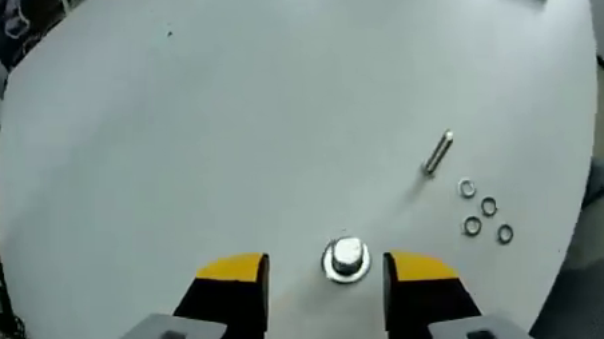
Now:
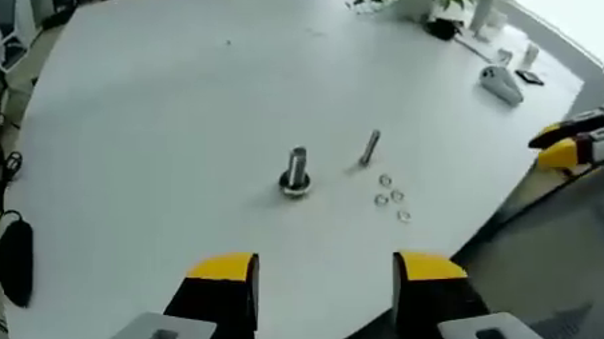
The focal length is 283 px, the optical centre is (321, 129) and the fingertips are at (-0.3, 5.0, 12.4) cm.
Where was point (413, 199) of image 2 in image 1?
[507, 201]
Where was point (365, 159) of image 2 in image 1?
[431, 167]
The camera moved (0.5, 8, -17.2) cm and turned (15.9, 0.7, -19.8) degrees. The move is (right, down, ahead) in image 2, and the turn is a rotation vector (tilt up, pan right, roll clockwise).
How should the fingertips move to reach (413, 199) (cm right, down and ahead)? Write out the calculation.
Match in image 1: (507, 201)
Lens distortion: too large to triangulate
Depth by eye ≈ 35.8 cm
Right of the camera ≈ 12.3 cm
Down from the camera ≈ 9.5 cm
Offset = (right, down, depth) − fingertips = (12.3, 9.5, 35.8) − (-0.3, 5.0, 12.4) = (12.6, 4.5, 23.4) cm
If I closed now, would that point be between the fingertips? no
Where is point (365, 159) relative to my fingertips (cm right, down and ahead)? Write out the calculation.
Match in image 1: (431, 167)
Lens distortion: small
Corrected for the turn = (431, 167) rotated by (-15.9, -0.7, 19.8) degrees = (402, 290)
Disparity in y = 290 − 159 = 131 px
Pixels from centre = 290 − 129 = 161 px
Depth = (focal length × move down − pixels from centre × move ahead) ÷ disparity = (283 × 8 − 161 × (-17.2)) ÷ 131 = (2264 − (-2769.2)) ÷ 131 = 5033.2 ÷ 131 = 38.4 cm
Right of the camera = (x − centre x) × depth ÷ focal length = (365 − 321) × 38.4 ÷ 283 = 6.0 cm
Down from the camera = (y − centre y) × depth ÷ focal length = (159 − 129) × 38.4 ÷ 283 = 4.1 cm
Offset = (right, down, depth) − fingertips = (6.0, 4.1, 38.4) − (-0.3, 5.0, 12.4) = (6.3, -0.9, 26.0) cm
If I closed now, would that point be between the fingertips? no
